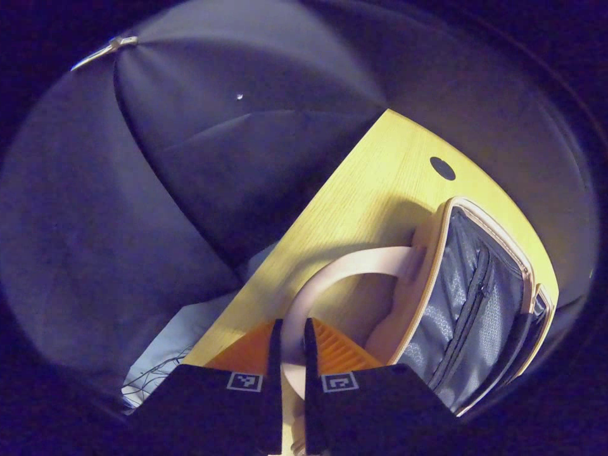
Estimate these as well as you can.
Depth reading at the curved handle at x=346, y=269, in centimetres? 14.2 centimeters.
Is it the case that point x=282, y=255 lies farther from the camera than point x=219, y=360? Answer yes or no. Yes.
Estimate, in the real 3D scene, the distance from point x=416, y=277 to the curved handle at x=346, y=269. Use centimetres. 6.0 centimeters.
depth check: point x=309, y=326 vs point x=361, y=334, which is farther Point x=361, y=334.
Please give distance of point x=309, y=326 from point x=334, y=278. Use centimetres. 4.2 centimeters.
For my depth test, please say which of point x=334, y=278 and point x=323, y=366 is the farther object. Point x=334, y=278.
